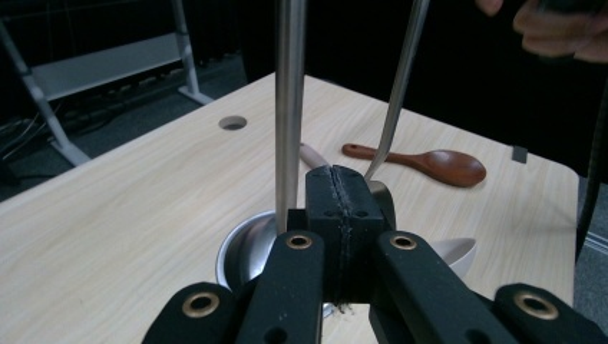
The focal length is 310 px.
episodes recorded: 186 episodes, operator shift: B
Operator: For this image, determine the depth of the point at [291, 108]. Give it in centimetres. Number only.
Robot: 21
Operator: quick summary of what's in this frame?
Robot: A black gripper over a light wood-look table with metal utensils, a metal bowl and a brown wooden spoon, with part of a person's hand at the top right.
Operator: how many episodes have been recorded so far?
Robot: 186 episodes
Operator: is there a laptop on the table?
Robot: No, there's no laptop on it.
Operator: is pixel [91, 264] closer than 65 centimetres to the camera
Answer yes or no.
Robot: Yes.
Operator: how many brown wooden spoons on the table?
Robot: Just one.
